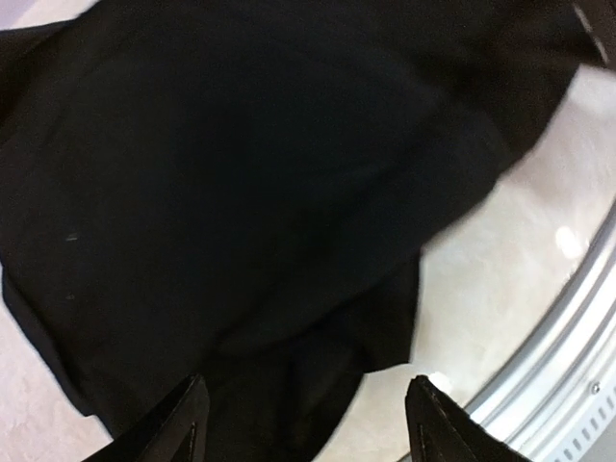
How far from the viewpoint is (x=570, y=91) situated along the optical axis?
20.5 centimetres

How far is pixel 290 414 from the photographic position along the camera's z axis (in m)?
0.175

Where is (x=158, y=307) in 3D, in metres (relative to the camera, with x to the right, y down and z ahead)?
(-0.098, 0.054, 0.199)

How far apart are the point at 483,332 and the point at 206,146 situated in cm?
22.5

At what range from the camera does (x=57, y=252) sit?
213mm

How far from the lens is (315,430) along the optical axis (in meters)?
0.169

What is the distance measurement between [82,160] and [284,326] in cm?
21.6

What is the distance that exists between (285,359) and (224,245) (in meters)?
0.078

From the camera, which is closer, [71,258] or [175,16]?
[71,258]

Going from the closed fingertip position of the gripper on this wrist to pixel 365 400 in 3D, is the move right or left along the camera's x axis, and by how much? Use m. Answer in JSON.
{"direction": "right", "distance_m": 0.038}

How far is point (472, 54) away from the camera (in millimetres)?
202

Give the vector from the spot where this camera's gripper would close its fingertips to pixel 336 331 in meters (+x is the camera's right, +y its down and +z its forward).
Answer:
(0.017, 0.007, 0.084)

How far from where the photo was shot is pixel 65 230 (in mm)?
215

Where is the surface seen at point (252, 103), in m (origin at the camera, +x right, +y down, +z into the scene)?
(-0.037, -0.085, 0.215)

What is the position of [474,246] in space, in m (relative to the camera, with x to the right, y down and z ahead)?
(0.110, 0.014, 0.196)

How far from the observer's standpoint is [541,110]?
188 mm

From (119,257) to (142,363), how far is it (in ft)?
0.251

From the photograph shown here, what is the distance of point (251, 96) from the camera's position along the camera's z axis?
21.6 cm

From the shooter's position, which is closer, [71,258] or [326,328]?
[326,328]

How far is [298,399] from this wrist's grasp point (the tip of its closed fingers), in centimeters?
9.7

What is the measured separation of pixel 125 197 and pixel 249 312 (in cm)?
12.5

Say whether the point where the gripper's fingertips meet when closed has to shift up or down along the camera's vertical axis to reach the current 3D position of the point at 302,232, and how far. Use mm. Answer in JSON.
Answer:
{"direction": "up", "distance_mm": 49}

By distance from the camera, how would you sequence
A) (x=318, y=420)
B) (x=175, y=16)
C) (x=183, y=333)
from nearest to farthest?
(x=318, y=420), (x=183, y=333), (x=175, y=16)

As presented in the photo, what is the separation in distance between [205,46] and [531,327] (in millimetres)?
329

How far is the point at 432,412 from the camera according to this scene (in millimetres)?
71

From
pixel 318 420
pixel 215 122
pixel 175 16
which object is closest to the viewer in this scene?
pixel 318 420

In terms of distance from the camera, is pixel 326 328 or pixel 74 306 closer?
pixel 326 328
